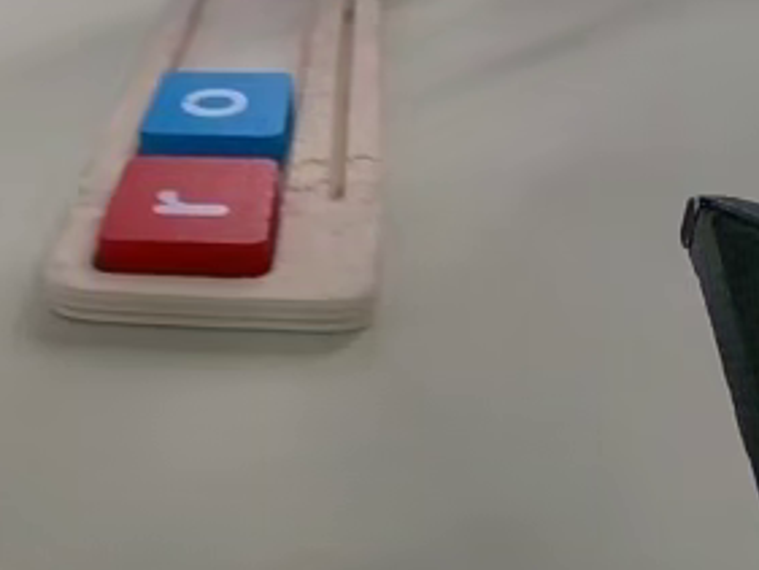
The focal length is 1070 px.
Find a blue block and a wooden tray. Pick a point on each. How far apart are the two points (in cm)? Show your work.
Blue block: at (206, 114), depth ≈ 21.9 cm
Wooden tray: at (314, 17), depth ≈ 27.5 cm
Gap across the image ≈ 3.7 cm
Depth gap = 27.5 - 21.9 = 5.6 cm
Distance = sqrt(gap across the image^2 + depth gap^2) = sqrt(3.7^2 + 5.6^2) = 6.7 cm
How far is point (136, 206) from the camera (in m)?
0.191
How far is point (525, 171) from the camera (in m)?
0.218
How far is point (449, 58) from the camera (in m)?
0.265
